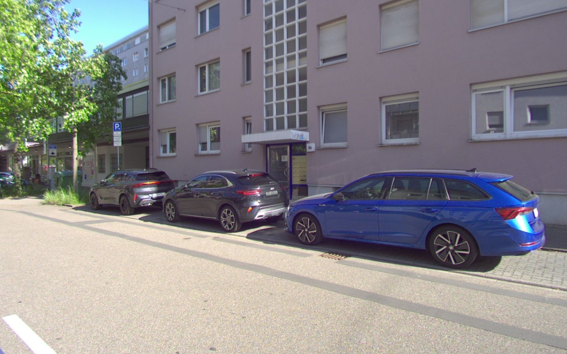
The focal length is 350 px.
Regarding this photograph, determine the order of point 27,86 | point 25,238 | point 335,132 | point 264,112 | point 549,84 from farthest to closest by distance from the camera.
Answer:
point 27,86 > point 264,112 > point 335,132 > point 549,84 > point 25,238

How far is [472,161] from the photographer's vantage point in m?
9.33

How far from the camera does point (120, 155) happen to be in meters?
27.0

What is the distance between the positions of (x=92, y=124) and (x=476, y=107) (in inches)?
693

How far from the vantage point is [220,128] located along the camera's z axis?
18519 millimetres

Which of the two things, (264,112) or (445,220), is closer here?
(445,220)

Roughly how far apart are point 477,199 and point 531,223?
0.69 meters

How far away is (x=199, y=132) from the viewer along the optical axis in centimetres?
1657

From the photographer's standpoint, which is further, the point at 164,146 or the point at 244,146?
the point at 164,146

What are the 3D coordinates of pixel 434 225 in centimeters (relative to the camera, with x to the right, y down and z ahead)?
(231, 72, 563)

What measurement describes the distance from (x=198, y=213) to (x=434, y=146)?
668 centimetres

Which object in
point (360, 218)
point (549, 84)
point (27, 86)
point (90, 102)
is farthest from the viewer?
point (90, 102)

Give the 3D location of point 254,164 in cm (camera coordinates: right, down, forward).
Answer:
(-118, -51, 1410)

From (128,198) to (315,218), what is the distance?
7670 millimetres

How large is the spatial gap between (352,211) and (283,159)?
7125 millimetres

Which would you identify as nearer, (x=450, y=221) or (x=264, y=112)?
(x=450, y=221)

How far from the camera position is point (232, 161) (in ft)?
49.0

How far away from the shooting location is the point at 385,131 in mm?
10994

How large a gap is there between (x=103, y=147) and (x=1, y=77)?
8895 millimetres

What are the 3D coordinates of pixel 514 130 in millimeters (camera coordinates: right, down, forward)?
(5614, -1126, 8958)

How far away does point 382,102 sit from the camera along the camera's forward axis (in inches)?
431

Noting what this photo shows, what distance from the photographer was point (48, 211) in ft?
45.9

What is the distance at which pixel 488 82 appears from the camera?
9.24 m
